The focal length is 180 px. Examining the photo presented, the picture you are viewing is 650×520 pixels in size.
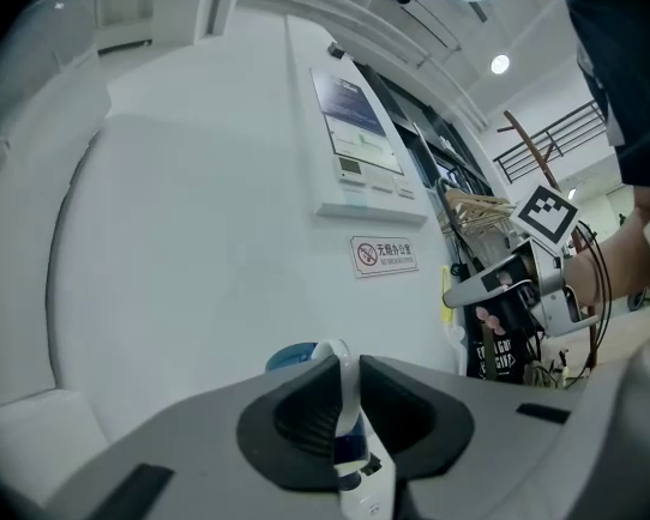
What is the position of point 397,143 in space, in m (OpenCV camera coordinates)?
(0.315, -0.532, 0.693)

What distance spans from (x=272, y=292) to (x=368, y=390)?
0.943 ft

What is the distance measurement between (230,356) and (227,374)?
32 millimetres

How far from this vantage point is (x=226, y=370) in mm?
266

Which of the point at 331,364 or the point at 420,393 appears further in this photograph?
the point at 331,364

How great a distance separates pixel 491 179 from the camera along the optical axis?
7.974 feet

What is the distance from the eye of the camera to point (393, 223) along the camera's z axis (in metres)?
0.566

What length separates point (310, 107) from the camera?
0.530 m

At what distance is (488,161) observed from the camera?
239.7 cm

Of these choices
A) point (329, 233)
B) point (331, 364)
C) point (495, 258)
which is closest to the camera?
point (331, 364)

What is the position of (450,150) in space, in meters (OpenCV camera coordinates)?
(1.584, -1.451, 1.812)

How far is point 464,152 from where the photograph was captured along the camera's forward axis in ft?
8.318

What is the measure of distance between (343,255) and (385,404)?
38.2 centimetres

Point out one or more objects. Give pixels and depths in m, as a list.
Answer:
- white handle [342,369]: 0.097 m

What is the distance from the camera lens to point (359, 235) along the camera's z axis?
487 millimetres

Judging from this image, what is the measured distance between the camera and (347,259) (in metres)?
0.445

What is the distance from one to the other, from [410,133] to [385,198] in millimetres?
1586

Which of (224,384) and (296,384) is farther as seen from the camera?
(224,384)
